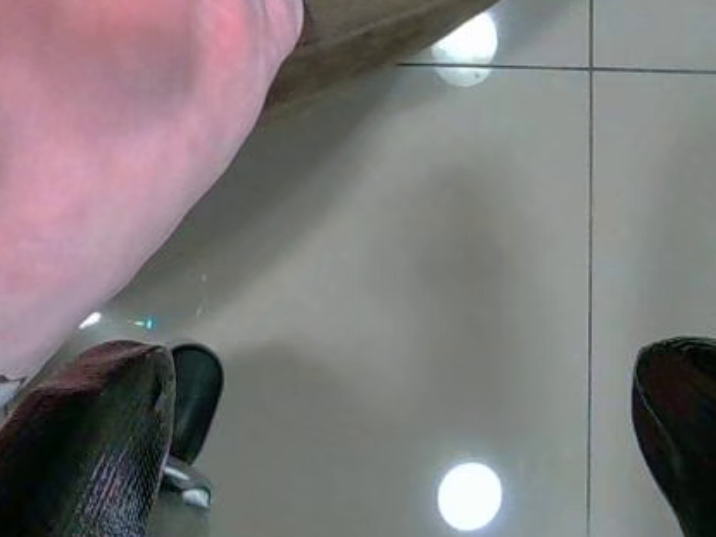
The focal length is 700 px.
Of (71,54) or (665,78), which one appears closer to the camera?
(71,54)

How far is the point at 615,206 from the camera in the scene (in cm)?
71.4

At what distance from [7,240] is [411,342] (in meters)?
0.536

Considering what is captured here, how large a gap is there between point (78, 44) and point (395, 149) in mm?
523

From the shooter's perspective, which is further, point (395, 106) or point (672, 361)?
point (395, 106)

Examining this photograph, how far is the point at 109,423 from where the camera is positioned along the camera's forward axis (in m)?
0.076

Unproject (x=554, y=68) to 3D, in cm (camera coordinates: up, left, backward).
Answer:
(19.6, -19.3, -69.7)

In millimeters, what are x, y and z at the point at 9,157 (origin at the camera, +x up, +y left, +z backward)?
(24, 75, -149)

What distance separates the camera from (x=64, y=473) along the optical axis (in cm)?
6.6

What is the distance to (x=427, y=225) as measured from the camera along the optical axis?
0.673 metres

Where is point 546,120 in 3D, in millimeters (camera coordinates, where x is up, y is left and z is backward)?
(145, -184, -695)

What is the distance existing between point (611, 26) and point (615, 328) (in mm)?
304

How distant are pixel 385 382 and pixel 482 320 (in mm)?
114

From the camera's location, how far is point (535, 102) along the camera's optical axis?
27.28 inches

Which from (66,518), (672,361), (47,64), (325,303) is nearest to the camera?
(66,518)

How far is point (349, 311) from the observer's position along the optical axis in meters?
0.660

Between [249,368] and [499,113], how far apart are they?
0.343 metres

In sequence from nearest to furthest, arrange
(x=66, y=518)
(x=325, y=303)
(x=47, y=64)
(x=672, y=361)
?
(x=66, y=518) < (x=672, y=361) < (x=47, y=64) < (x=325, y=303)

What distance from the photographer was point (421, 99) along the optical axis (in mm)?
671

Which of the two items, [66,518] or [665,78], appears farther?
[665,78]

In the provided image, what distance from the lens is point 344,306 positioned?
660mm

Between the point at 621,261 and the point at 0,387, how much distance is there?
63.9cm

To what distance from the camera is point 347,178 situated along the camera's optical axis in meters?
0.658
